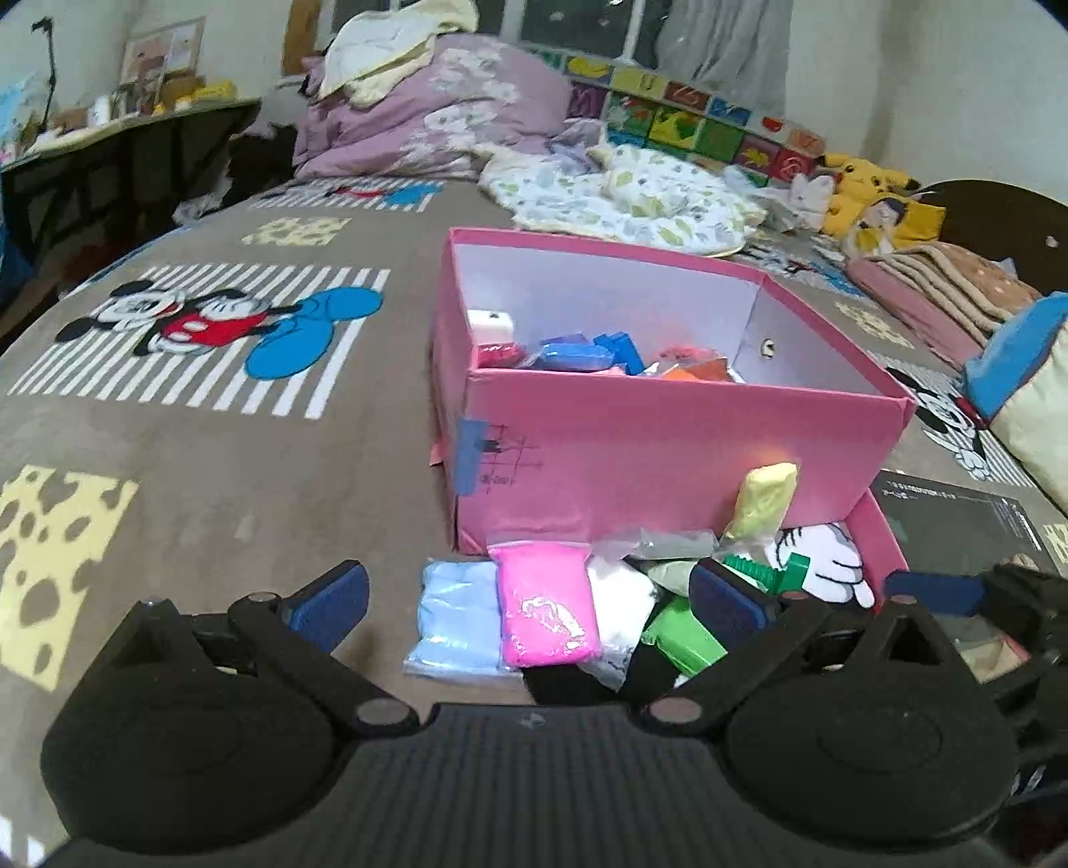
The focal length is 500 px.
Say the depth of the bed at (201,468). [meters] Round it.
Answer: Roughly 0.26 meters.
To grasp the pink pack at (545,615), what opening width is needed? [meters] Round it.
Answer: Around 0.04 meters, I'd say.
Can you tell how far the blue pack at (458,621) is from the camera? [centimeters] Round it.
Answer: I'd estimate 21 centimeters.
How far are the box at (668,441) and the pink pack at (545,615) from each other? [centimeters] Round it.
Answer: ~10 centimeters
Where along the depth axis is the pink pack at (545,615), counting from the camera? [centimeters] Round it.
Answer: About 21 centimeters.
